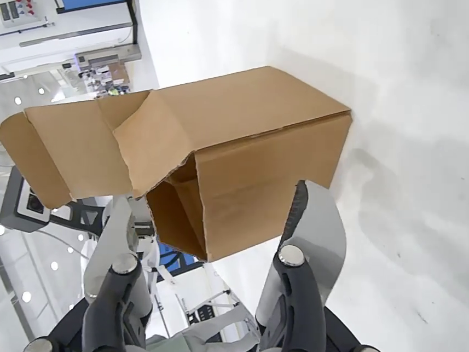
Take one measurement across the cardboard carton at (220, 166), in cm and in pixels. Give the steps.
Real span ~ 19.4 cm
Opposite edges: (40, 198), (342, 145)
Span in the image = sqrt((342 - 40)**2 + (198 - 145)**2) = 307 px
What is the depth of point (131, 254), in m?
0.090
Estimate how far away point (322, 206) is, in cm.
9.4
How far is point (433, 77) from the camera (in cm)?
8.3
